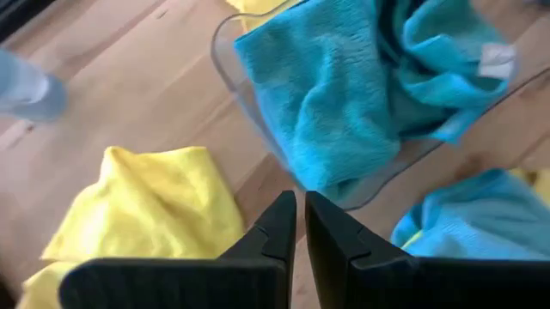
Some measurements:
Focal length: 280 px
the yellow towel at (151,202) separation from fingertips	8.2 inches.
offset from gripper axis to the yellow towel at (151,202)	Left by 5.2 inches; down by 3.0 inches.
